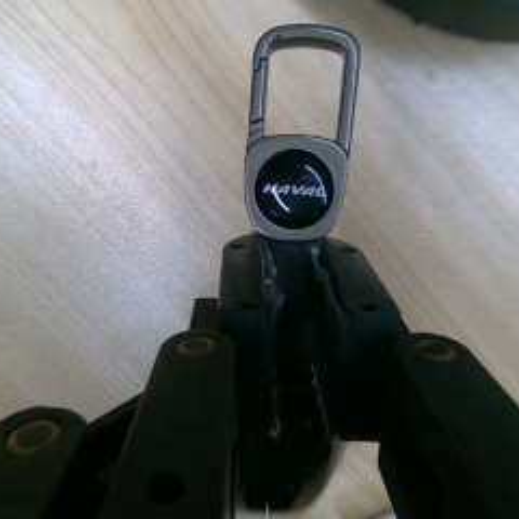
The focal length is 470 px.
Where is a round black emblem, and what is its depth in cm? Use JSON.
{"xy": [293, 184], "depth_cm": 9.0}
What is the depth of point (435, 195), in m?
0.14
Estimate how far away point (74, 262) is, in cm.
14.9
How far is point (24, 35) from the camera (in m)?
0.13
